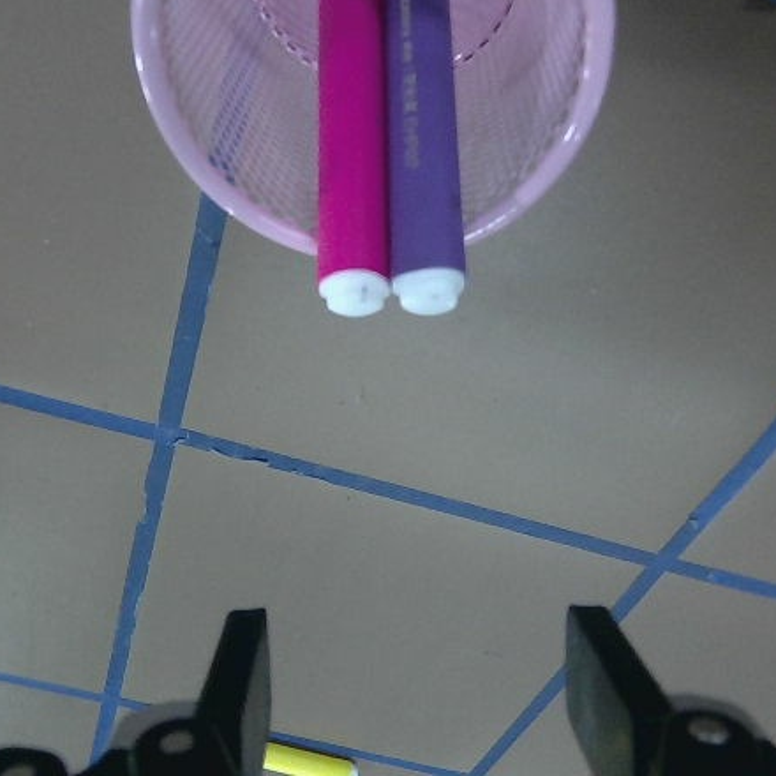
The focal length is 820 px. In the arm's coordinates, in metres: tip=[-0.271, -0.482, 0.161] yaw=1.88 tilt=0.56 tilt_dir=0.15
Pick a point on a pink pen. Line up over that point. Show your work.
Pink pen: at (353, 256)
Where the gripper would land: (428, 240)
Gap right in the image ≈ -0.015 m
Gap up in the image ≈ 0.061 m
Image right, in the arm's axes = (cos(yaw), sin(yaw)) = (cos(1.88), sin(1.88)) = (-0.304, 0.953)
Image up, in the arm's axes = (-sin(yaw), cos(yaw)) = (-0.953, -0.304)
Move = gap right · image right + gap up · image up = -0.015 · (-0.304, 0.953) + 0.061 · (-0.953, -0.304) = (-0.054, -0.033) m
New position = tip + move = (-0.271, -0.482) + (-0.054, -0.033) = (-0.325, -0.515) m
Distance to move = √((-0.054)² + (-0.033)²) = 0.063 m
Lined up to begin with (within 0.02 m)? 0.063 ≥ 0.02, so no
